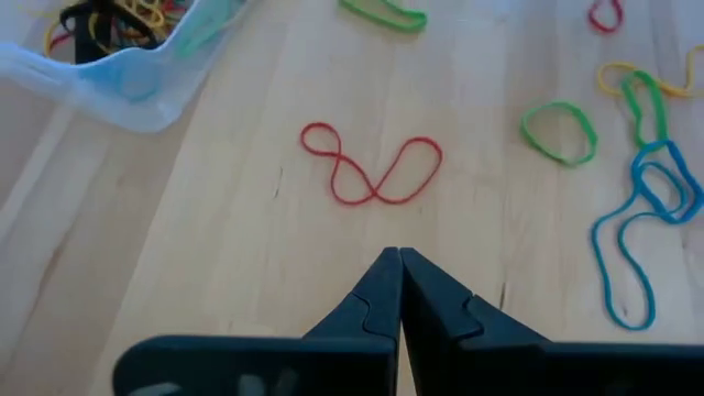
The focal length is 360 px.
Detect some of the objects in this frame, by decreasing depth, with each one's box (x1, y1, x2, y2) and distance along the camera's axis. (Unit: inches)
- yellow rubber band: [596, 44, 704, 98], 12.2 in
- green rubber band: [340, 0, 427, 33], 12.1 in
- green rubber band: [622, 70, 669, 148], 12.1 in
- green rubber band: [520, 101, 598, 167], 11.4 in
- clear plastic container: [0, 0, 254, 133], 10.2 in

